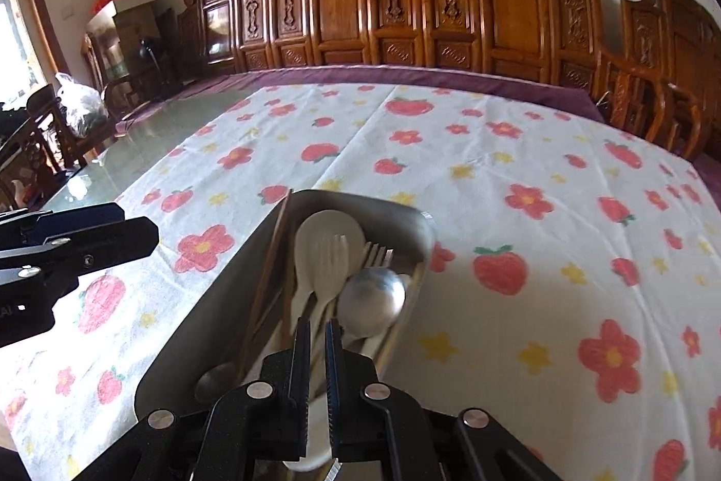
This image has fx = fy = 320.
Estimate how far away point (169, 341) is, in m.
0.169
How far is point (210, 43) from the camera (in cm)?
140.1
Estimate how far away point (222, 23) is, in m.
1.301
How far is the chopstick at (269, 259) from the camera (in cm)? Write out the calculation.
Real size ≈ 14.6 cm
Edges: (236, 377), (290, 189)
Apparent size = √((290 - 236)² + (377 - 189)²) = 196 px
Distance from the camera = focal length × real size / apparent size = 320 × 14.6 / 196 = 23.8 cm
